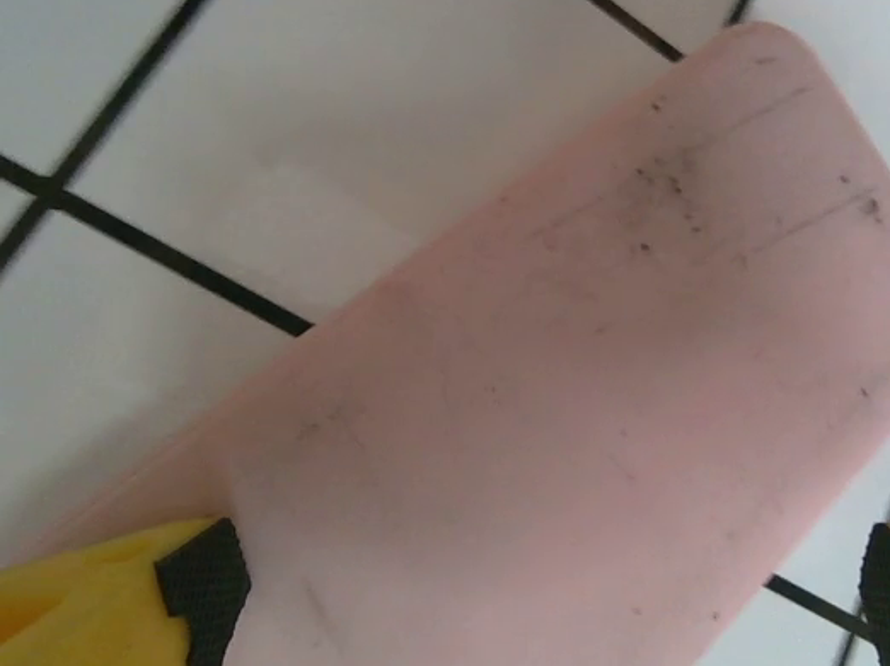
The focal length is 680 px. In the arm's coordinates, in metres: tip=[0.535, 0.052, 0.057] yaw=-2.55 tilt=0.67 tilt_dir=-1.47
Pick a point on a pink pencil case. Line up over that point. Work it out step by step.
Pink pencil case: at (578, 407)
Spot straight below the gripper: (511, 528)
Gap right in the picture ≈ 0.011 m
Gap up in the picture ≈ 0.020 m
Picture right, in the arm's axes = (cos(yaw), sin(yaw)) = (cos(-2.55), sin(-2.55)) = (-0.830, -0.558)
Picture up, in the arm's axes = (-sin(yaw), cos(yaw)) = (0.558, -0.830)
Move = gap right · picture right + gap up · picture up = 0.011 · (-0.830, -0.558) + 0.020 · (0.558, -0.830) = (0.002, -0.023) m
Goal = tip + move = (0.535, 0.052) + (0.002, -0.023) = (0.537, 0.029) m
Distance to move = √(0.002² + (-0.023)²) = 0.023 m
Lined up already (within 0.02 m)? 0.023 ≥ 0.02, so no
